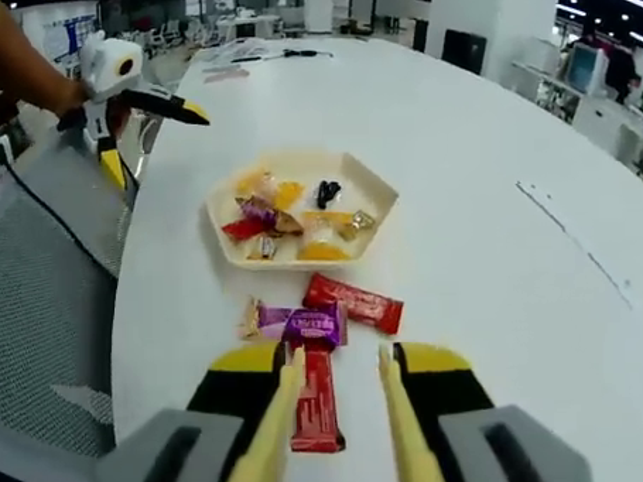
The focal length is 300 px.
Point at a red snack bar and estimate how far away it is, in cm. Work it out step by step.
Pixel: (378, 311)
Endpoints: (308, 289), (398, 319)
Apparent span = √((398 − 308)² + (319 − 289)²) = 95 px
Physical span ≈ 8.1 cm
Distance = focal length × physical span ÷ apparent span = 300 × 8.1 ÷ 95 = 25.6 cm
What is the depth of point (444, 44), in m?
2.402
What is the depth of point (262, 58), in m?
1.052
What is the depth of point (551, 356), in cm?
20.9
